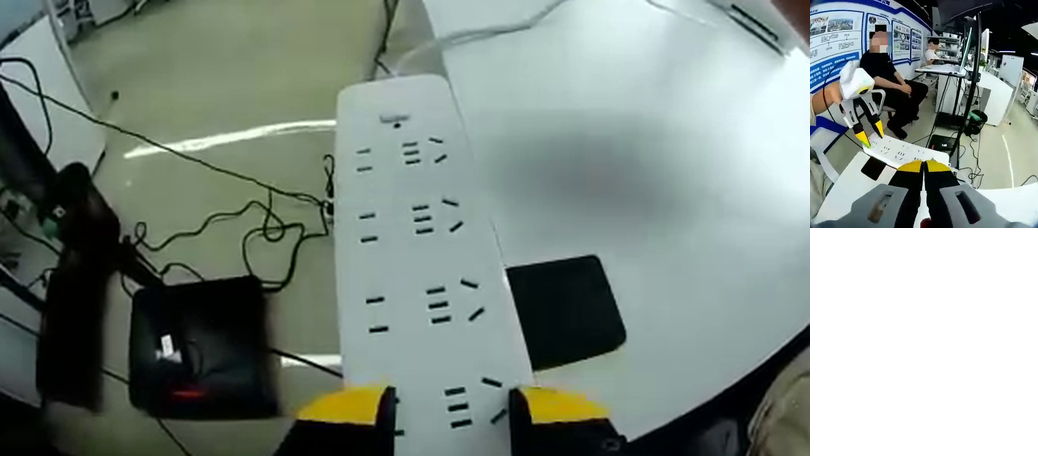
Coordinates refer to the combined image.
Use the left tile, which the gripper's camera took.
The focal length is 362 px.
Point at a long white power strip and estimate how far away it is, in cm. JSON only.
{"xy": [418, 240], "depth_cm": 16.0}
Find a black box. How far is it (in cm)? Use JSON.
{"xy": [196, 344], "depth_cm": 70.8}
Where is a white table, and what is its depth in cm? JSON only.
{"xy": [680, 153], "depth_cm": 24.4}
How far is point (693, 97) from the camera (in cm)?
31.0
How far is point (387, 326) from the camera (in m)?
0.138
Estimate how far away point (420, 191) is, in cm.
17.5
